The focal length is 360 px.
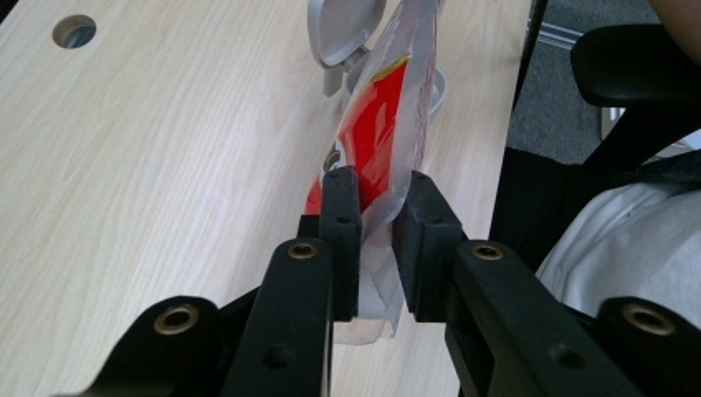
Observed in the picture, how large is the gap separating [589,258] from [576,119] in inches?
36.92

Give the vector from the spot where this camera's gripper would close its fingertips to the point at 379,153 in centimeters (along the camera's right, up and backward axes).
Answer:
(0.0, 2.2, -0.2)

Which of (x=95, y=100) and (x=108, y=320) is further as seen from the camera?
(x=95, y=100)

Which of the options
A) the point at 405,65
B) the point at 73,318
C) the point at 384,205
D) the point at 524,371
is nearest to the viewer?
the point at 524,371

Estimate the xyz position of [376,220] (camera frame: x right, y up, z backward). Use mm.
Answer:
(7, -6, -103)

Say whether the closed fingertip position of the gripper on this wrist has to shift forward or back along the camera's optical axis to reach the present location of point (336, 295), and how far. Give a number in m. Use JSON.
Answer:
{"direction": "back", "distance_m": 0.025}

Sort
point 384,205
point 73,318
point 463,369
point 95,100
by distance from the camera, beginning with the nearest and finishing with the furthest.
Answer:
point 463,369
point 384,205
point 73,318
point 95,100

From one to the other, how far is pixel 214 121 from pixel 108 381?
1.236ft

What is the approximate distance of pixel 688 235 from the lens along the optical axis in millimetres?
301

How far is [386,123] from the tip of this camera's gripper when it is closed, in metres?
0.033

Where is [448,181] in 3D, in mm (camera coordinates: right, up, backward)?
(104, 18, -378)

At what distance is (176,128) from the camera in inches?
15.21

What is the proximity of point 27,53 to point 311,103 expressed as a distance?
1.091 feet

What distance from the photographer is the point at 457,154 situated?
1.272 feet

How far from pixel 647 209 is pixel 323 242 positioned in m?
0.438

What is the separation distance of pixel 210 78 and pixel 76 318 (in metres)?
0.274

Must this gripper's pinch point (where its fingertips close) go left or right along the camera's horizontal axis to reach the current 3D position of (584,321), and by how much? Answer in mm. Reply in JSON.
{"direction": "right", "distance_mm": 34}

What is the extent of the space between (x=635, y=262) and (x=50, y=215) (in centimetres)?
56.5

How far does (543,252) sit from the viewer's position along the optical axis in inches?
16.91

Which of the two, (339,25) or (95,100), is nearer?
(339,25)

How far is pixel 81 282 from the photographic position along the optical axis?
1.097ft

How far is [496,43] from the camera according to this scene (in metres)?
0.436

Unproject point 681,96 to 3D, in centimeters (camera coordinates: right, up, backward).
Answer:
(32.4, 9.9, -34.8)

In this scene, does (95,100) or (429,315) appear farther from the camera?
(95,100)

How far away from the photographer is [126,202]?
35.9 centimetres

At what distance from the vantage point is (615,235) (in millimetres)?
371

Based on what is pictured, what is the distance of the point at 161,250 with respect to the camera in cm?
34.6
